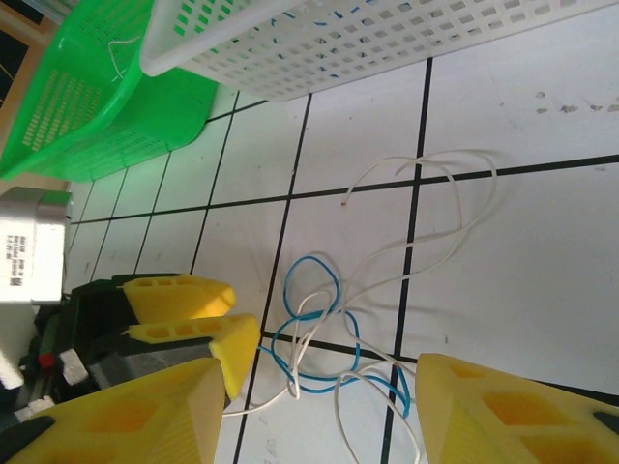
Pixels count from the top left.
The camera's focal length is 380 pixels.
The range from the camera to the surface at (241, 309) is 278 mm.
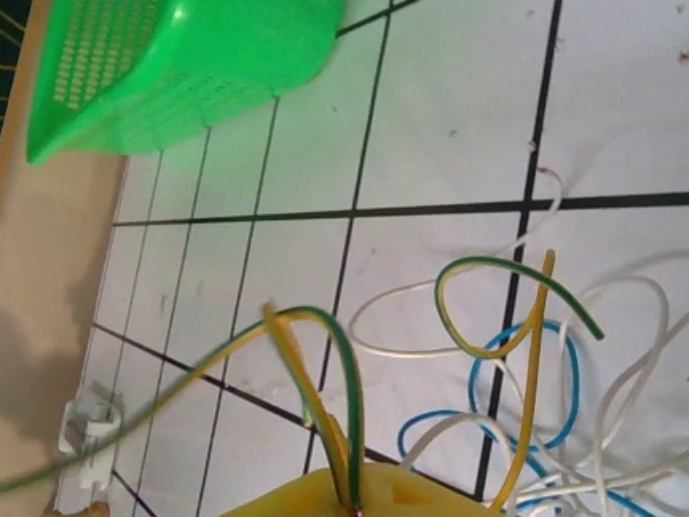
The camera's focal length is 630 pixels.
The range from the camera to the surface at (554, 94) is 213 mm.
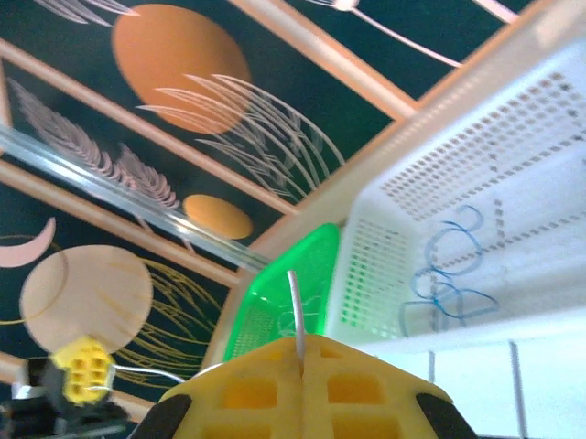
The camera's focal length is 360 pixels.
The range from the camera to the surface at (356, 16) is 444 mm.
